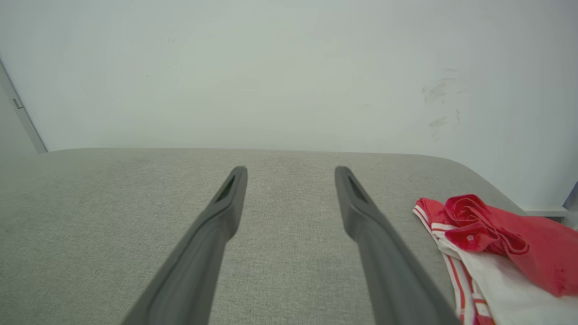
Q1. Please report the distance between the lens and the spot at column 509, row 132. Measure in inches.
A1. That's 23.6 in.

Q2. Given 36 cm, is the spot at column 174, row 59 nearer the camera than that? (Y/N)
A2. N.

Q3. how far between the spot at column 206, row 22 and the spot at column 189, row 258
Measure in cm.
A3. It's about 68.1 cm.

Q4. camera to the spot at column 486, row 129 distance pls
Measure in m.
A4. Maybe 0.604 m.

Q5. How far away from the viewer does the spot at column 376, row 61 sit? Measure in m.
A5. 0.571 m, roughly.

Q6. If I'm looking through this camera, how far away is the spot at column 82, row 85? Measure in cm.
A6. Approximately 70.8 cm.

